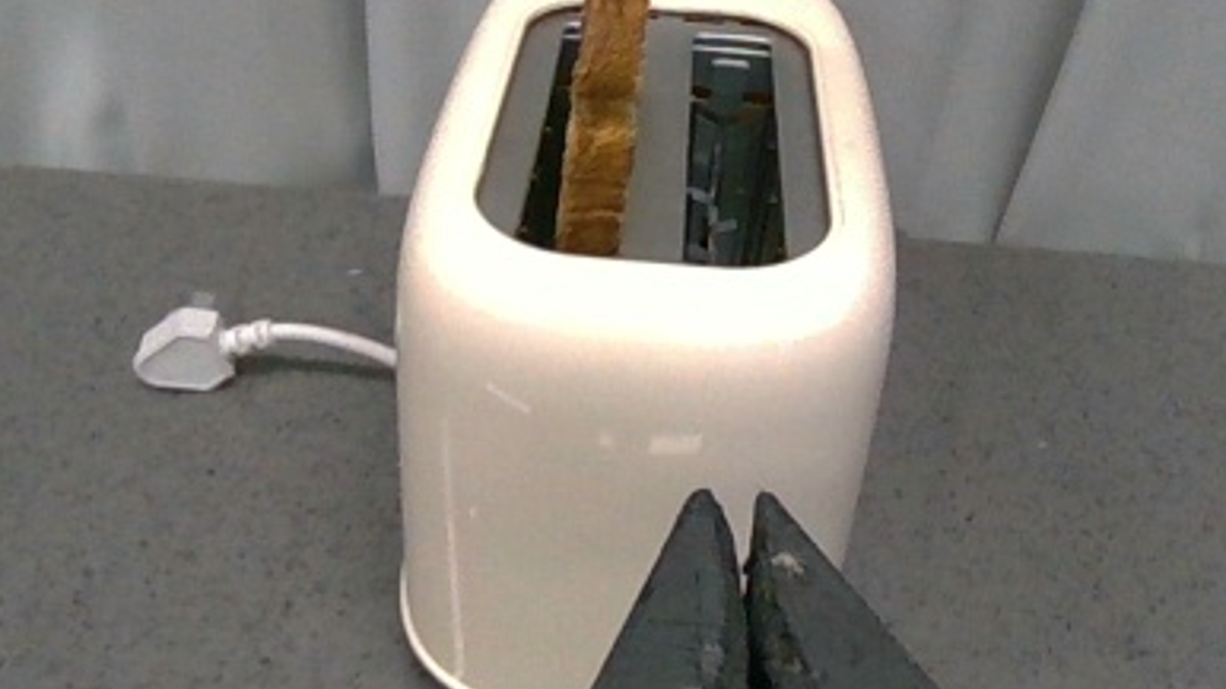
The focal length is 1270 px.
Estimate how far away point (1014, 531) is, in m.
0.468
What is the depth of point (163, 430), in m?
0.489
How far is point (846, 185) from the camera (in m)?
0.331
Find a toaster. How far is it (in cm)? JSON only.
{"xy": [576, 392], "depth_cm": 29.5}
